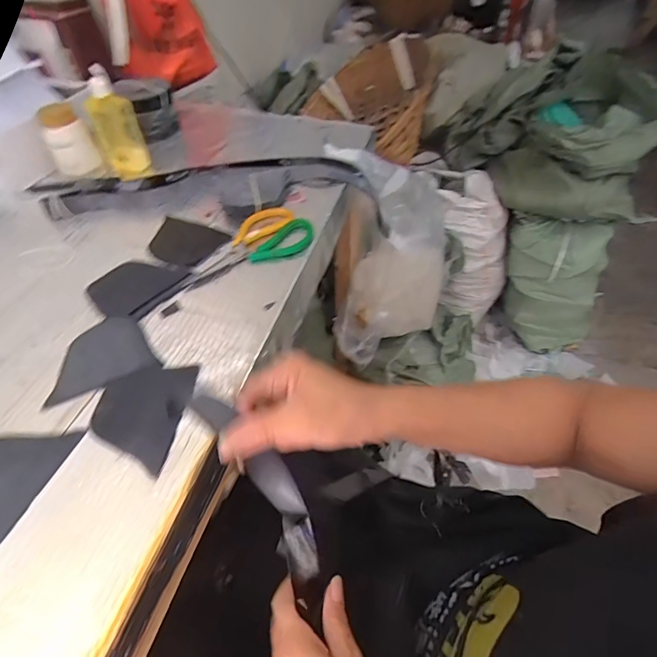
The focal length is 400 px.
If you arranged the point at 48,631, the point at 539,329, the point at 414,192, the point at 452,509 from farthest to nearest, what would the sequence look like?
the point at 539,329 > the point at 414,192 > the point at 452,509 > the point at 48,631

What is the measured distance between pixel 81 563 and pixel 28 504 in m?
0.075

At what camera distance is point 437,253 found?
990 mm

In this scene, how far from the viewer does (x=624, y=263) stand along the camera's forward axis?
1.577 metres

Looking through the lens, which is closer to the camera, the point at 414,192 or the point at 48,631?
the point at 48,631

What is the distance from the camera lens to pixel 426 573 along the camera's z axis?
1.358 feet

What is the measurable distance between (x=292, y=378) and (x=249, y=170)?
0.460m

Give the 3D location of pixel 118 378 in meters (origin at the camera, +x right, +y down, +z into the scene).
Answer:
(-0.221, 0.053, 0.420)

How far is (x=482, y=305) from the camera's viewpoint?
1313 mm

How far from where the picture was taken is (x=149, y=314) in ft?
1.576

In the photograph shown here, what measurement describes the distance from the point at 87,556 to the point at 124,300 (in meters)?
0.280

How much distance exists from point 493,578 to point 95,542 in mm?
355

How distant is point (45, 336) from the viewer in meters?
0.451

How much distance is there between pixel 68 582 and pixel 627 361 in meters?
1.543

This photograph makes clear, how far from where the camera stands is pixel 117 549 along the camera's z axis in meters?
0.326

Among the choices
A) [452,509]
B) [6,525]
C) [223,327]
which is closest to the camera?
[6,525]

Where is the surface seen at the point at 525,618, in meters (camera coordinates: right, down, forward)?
(0.132, 0.194, 0.266)

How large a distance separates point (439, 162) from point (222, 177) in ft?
2.856

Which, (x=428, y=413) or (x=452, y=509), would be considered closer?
(x=428, y=413)

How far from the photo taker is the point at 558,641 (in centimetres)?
23.3

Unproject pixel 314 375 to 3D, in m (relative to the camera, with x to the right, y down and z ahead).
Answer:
(-0.010, 0.036, 0.303)

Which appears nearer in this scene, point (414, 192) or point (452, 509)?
point (452, 509)

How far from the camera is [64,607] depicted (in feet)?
0.990
